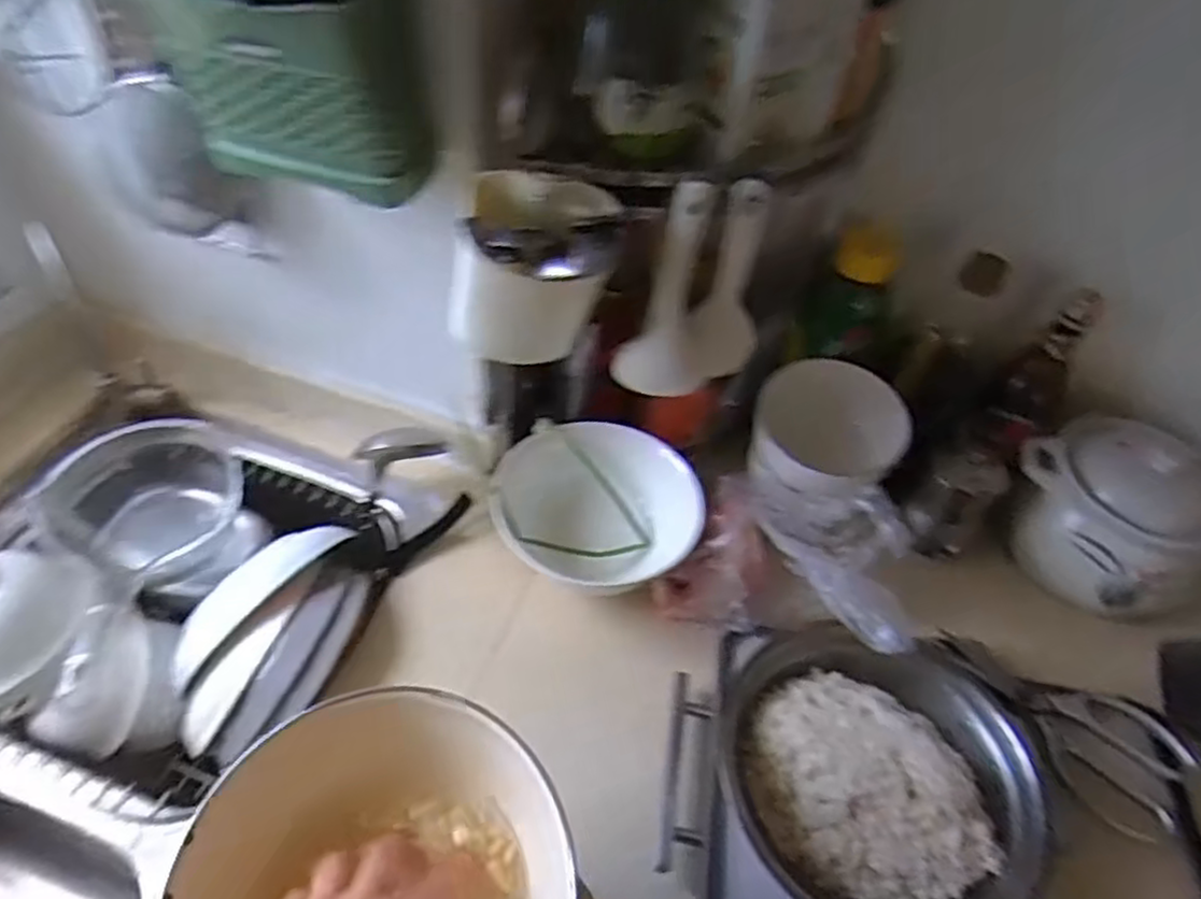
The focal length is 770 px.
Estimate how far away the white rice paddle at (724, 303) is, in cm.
58.4
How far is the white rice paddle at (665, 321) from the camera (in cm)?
57.0
